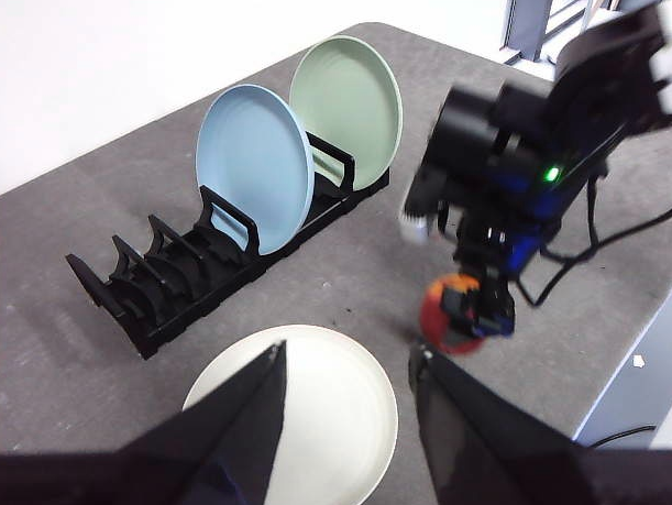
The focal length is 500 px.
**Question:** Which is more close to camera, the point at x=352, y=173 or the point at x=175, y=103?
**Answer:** Should be the point at x=352, y=173.

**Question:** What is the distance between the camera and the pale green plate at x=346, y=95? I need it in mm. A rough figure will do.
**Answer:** Estimated at 677 mm.

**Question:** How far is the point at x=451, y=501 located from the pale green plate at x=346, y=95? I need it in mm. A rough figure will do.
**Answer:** About 635 mm apart.

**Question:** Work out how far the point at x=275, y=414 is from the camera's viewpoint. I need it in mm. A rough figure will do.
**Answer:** 115 mm from the camera.

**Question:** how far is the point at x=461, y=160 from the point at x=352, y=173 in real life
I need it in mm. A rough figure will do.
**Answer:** roughly 329 mm

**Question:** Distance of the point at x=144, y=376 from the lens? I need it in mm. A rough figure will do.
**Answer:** Maybe 531 mm.

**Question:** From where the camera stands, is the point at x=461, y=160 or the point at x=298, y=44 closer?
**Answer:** Looks like the point at x=461, y=160.

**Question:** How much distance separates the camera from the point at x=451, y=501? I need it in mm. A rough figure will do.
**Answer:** Roughly 99 mm.

